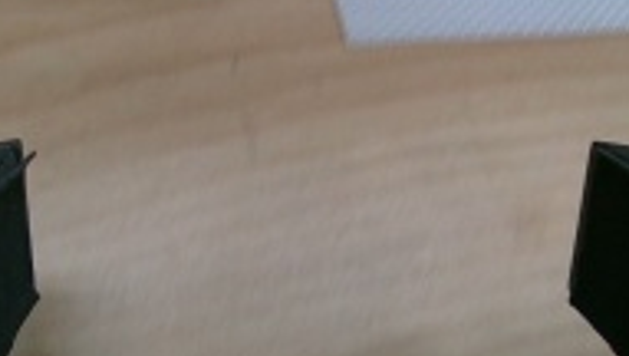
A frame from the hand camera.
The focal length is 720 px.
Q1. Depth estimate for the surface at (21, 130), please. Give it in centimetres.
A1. The surface at (21, 130) sits about 12.4 centimetres away.

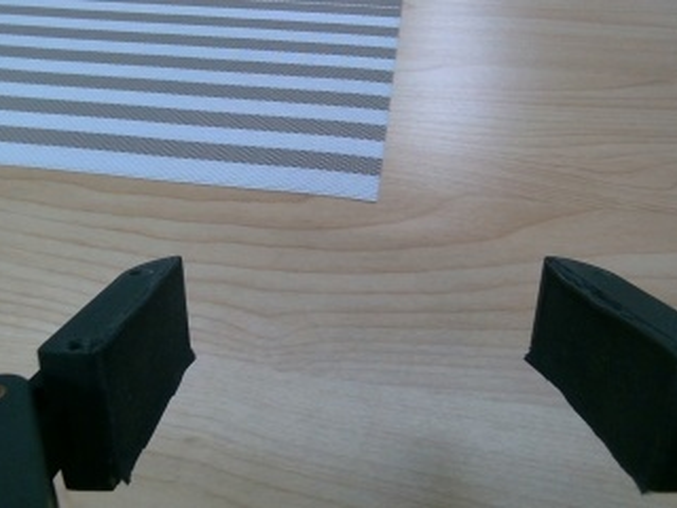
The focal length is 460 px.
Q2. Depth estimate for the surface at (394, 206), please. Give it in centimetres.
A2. The surface at (394, 206) sits about 18.8 centimetres away.

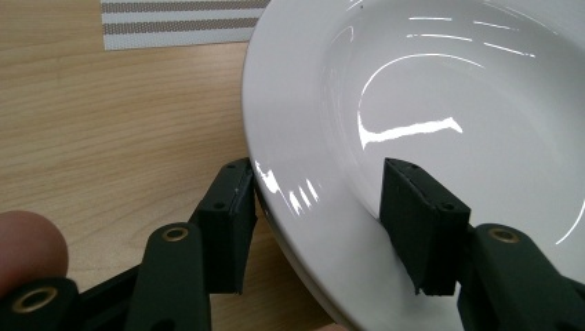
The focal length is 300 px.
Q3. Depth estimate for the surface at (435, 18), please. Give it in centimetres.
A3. The surface at (435, 18) sits about 17.5 centimetres away.

